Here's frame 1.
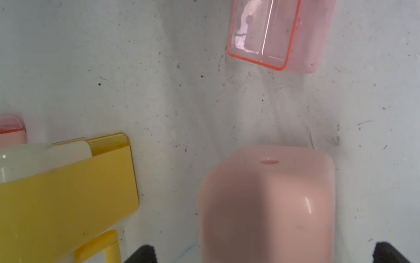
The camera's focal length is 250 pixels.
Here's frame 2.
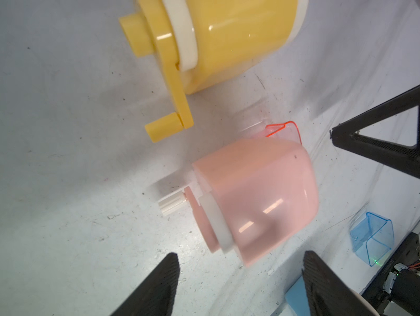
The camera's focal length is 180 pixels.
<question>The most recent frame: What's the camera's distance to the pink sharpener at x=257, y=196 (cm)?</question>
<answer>Estimated at 8.8 cm.</answer>
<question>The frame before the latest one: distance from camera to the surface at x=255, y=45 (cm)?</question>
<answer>It's roughly 15.3 cm from the lens.</answer>
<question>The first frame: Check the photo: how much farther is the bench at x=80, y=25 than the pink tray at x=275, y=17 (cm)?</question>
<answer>The bench at x=80, y=25 is farther by 6.4 cm.</answer>
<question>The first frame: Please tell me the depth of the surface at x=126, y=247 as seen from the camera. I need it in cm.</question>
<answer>I'd say 22.7 cm.</answer>
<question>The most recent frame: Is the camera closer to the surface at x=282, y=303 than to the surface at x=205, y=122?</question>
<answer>nope</answer>
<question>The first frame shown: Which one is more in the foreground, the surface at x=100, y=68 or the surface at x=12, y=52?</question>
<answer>The surface at x=100, y=68 is closest.</answer>
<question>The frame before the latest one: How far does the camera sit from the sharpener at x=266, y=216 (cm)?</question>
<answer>That's 8.6 cm.</answer>
